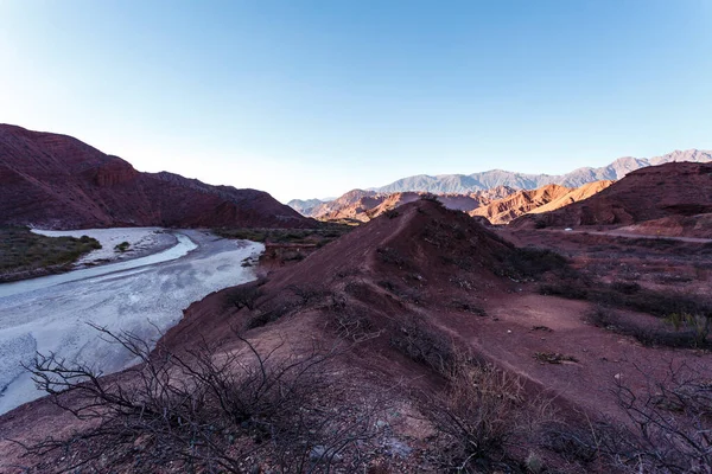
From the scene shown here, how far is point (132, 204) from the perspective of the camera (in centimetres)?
6675

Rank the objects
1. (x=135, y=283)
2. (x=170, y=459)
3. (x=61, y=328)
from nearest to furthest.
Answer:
(x=170, y=459), (x=61, y=328), (x=135, y=283)

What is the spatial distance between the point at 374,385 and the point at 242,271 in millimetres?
18333

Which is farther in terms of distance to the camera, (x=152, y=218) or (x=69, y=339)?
(x=152, y=218)

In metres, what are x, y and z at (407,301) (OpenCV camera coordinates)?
(1.38, 1.72, 8.52)

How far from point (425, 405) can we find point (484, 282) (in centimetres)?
895

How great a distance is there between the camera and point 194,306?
41.0ft

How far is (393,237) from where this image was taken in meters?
12.4

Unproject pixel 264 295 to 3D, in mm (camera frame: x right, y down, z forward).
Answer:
(-3116, 1990, 10820)

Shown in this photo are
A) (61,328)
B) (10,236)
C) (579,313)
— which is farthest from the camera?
(10,236)

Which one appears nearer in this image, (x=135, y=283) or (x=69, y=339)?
(x=69, y=339)

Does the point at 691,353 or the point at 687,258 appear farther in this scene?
the point at 687,258

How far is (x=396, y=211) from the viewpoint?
16.0 metres

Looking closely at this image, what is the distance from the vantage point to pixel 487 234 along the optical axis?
17.2 meters

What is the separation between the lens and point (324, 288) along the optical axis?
8.73m

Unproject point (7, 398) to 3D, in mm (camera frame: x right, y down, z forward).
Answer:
(-7238, 3366, 6637)

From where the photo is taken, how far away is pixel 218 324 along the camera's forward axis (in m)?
9.32

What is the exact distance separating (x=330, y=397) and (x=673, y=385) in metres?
5.60

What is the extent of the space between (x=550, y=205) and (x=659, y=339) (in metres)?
64.3

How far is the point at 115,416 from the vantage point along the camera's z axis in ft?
8.71

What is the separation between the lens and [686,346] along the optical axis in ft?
20.8

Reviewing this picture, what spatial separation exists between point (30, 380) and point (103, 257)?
20.5 m

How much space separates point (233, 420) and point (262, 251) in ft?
91.6
